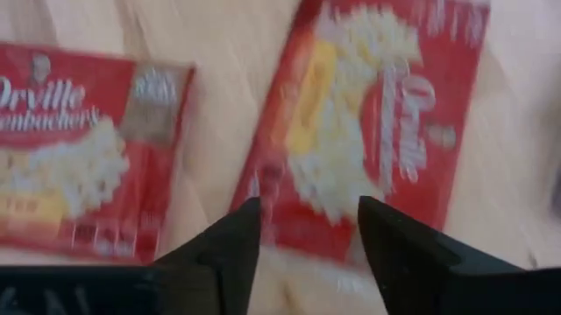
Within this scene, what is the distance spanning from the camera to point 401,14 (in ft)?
0.51

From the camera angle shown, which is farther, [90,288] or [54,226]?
[54,226]

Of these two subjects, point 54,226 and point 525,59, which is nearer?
point 54,226

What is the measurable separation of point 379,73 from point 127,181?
14.0cm

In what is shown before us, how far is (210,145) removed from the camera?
15.6cm

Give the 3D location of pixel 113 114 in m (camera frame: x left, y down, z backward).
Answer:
(0.086, -0.023, -0.144)

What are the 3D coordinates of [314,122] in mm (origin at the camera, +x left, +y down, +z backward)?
(-16, -19, -145)

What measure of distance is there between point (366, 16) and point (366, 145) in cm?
7.3

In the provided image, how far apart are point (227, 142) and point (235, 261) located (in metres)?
0.10

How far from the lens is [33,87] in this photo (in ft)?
0.48

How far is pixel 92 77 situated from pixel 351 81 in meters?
0.14

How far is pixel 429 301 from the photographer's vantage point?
2.51 inches

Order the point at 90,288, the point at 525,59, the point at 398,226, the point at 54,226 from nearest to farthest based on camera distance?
the point at 90,288 → the point at 398,226 → the point at 54,226 → the point at 525,59

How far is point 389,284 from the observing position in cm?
8.2

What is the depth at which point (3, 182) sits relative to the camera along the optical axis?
0.14 metres

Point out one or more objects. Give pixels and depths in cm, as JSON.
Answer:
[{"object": "bag", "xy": [372, 122], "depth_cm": 14.5}]

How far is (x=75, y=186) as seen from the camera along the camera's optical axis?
138mm

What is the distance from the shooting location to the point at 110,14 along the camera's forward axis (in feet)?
0.55
